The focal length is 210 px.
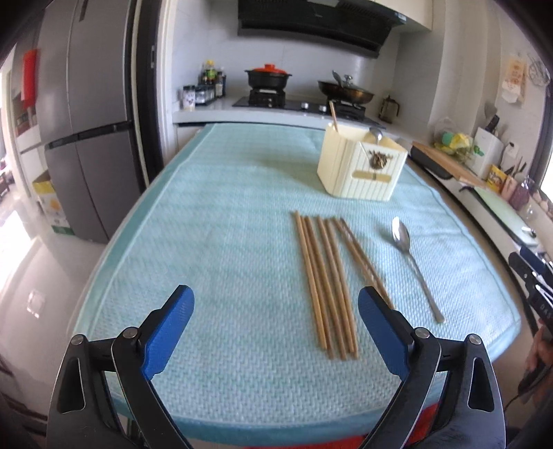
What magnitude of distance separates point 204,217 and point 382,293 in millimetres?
288

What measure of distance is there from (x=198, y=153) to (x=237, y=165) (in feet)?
0.46

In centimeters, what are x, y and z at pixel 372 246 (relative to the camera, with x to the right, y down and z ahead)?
(15.4, 2.7, 31.2)

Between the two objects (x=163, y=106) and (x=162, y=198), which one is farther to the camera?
(x=163, y=106)

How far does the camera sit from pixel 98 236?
3.592 ft

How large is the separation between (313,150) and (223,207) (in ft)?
1.28

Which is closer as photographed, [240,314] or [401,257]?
[240,314]

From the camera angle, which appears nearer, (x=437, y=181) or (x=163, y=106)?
(x=437, y=181)

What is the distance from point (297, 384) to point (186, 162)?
504 millimetres

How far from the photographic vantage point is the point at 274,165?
50.4 cm

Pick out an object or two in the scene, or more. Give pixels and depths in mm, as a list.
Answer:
- glossy metal spoon (411, 262): 297 mm

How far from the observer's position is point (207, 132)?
0.69m

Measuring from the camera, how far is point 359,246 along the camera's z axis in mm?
308

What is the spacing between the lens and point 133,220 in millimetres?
309

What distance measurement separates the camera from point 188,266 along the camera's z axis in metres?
0.26

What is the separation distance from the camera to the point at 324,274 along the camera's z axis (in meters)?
0.26

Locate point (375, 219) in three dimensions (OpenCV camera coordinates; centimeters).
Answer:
(19.3, -1.8, 37.7)

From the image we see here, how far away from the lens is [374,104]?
3.930ft
